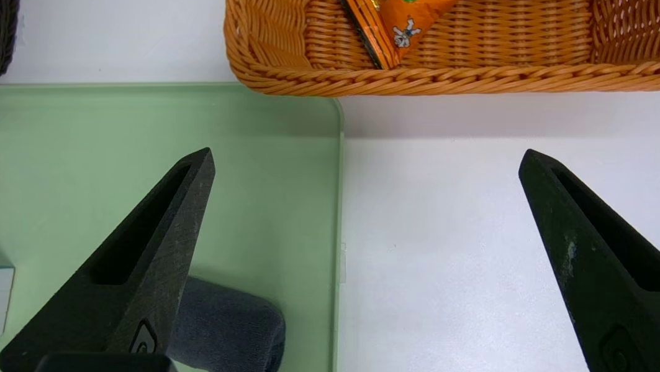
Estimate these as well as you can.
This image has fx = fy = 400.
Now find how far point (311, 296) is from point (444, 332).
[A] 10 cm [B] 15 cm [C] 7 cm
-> A
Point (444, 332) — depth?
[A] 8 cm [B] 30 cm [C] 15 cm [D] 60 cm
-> B
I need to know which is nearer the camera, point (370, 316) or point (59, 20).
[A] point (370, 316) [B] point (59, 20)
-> A
